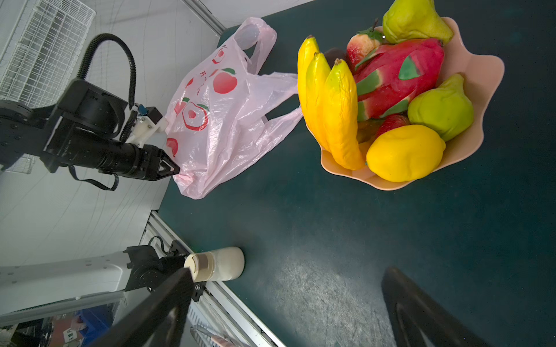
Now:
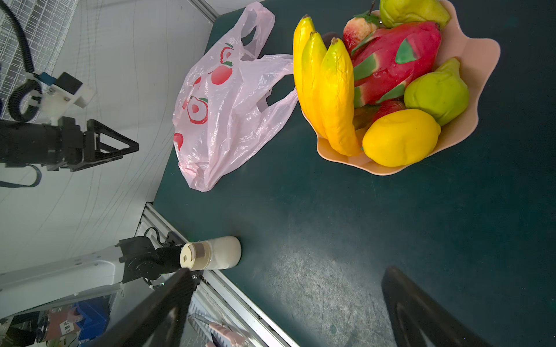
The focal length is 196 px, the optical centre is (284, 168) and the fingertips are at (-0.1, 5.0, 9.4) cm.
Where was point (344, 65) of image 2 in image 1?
[347, 85]
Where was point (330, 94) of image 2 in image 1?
[333, 111]
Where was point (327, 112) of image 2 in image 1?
[331, 129]
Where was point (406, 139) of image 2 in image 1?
[411, 155]
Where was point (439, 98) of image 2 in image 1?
[443, 115]
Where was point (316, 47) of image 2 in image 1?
[320, 67]
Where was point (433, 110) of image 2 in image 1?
[437, 126]
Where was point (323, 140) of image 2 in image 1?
[326, 153]
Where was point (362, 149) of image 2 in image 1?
[366, 164]
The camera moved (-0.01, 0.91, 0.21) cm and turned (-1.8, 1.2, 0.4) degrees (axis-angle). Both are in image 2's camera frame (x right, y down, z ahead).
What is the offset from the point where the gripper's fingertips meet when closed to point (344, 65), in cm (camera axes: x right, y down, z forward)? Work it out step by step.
In image 1: (347, 85)
Lens distortion: small, but non-square pixels can throw off triangulation
Estimated depth: about 17.6 cm
Right of the camera: about 5.3 cm
Down from the camera: about -8.7 cm
From the fingertips = (right, down, depth) - fingertips = (5.3, -8.7, 17.6) - (-0.1, 5.0, 9.4) = (5.4, -13.7, 8.2) cm
Is that point where the fingertips would close? no
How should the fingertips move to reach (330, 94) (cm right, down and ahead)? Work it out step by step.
In image 1: (333, 111)
Lens distortion: small
With the camera's turn undone = (333, 111) rotated by (1.8, -1.2, -0.4) degrees = (329, 104)
Parallax in y = 104 - 94 = 10 px
Pixels from centre = 104 - 168 = -64 px
Depth = (focal length * move down - pixels from centre * move ahead) / parallax = (196 * 0.91 - (-64) * 0.21) / 10 = (178.36 - (-13.44)) / 10 = 191.8 / 10 = 19.2 cm
Right of the camera: about 4.4 cm
Down from the camera: about -6.8 cm
From the fingertips = (right, down, depth) - fingertips = (4.4, -6.8, 19.2) - (-0.1, 5.0, 9.4) = (4.5, -11.8, 9.8) cm
Is that point where the fingertips would close? no
